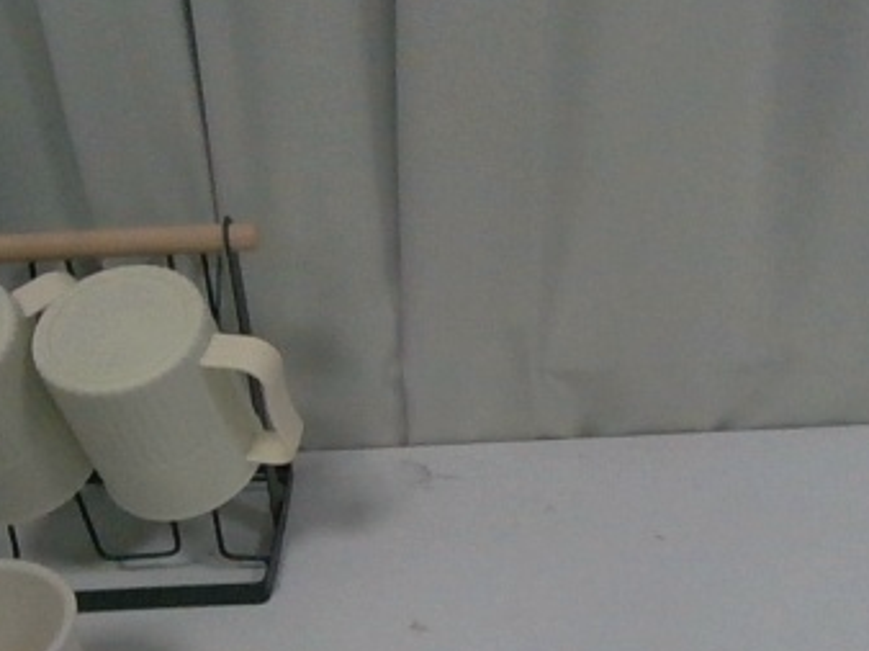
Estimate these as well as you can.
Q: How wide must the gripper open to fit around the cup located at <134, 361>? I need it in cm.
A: 8.4 cm
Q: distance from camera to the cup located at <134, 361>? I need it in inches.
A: 16.7 in
